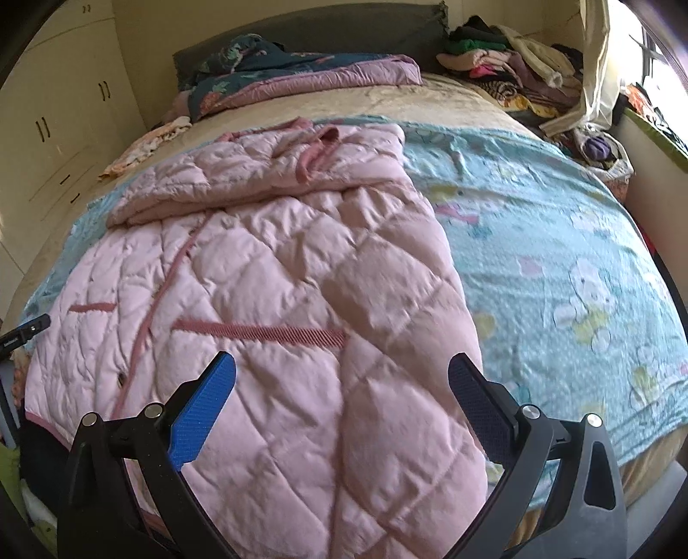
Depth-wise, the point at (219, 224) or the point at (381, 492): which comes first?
the point at (381, 492)
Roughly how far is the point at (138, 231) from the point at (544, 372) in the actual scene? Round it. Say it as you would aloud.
fifty-two centimetres
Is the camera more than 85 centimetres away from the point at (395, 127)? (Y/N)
N
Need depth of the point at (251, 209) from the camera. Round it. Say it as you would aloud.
twenty-eight centimetres
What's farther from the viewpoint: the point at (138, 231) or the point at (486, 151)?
the point at (486, 151)
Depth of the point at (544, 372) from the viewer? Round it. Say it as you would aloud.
fifteen centimetres
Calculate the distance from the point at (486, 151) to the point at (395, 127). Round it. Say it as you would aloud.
eighteen centimetres
